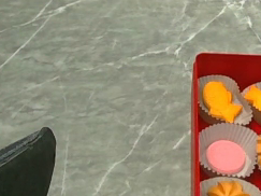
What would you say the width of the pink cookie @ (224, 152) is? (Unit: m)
It measures about 0.045 m.
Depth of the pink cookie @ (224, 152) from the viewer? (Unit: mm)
It's roughly 477 mm from the lens.
